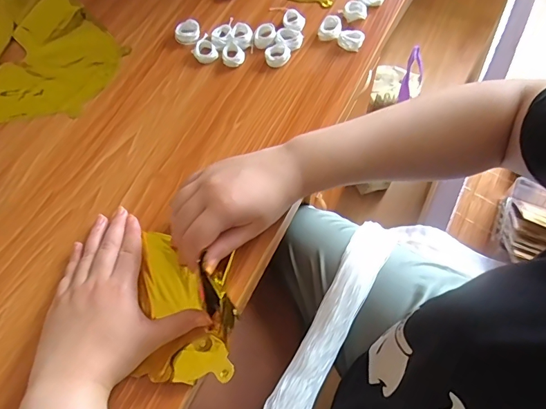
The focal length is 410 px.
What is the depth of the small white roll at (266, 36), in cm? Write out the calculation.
Edge pixels: (265, 23), (265, 49)
True span: about 3.3 cm
Span in pixels = 49 - 23 = 26 px
Distance = focal length * true span / span in pixels = 410 * 3.3 / 26 = 52.0 cm
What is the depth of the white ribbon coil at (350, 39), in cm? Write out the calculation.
Edge pixels: (336, 39), (364, 39)
True span: about 3.4 cm
Span in pixels = 364 - 336 = 28 px
Distance = focal length * true span / span in pixels = 410 * 3.4 / 28 = 49.8 cm
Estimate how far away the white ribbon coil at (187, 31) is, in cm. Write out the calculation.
Edge pixels: (187, 19), (187, 45)
True span: about 3.3 cm
Span in pixels = 45 - 19 = 26 px
Distance = focal length * true span / span in pixels = 410 * 3.3 / 26 = 52.0 cm
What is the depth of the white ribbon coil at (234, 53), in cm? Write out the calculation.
Edge pixels: (233, 41), (233, 67)
True span: about 3.2 cm
Span in pixels = 67 - 41 = 26 px
Distance = focal length * true span / span in pixels = 410 * 3.2 / 26 = 50.5 cm
